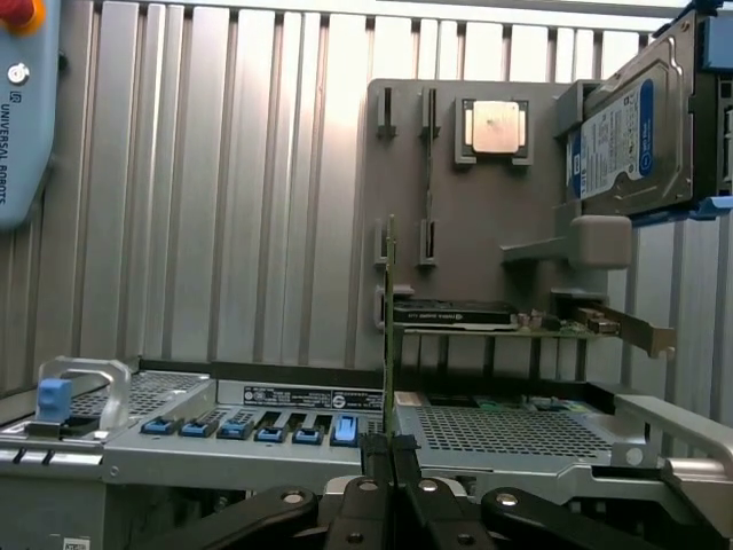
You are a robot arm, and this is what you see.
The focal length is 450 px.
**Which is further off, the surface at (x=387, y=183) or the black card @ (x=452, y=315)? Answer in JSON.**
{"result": "surface at (x=387, y=183)"}

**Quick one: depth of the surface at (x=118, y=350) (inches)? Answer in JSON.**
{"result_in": 15}

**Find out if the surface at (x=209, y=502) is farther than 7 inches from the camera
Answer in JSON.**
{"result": true}

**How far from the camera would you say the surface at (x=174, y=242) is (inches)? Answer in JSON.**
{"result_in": 15}

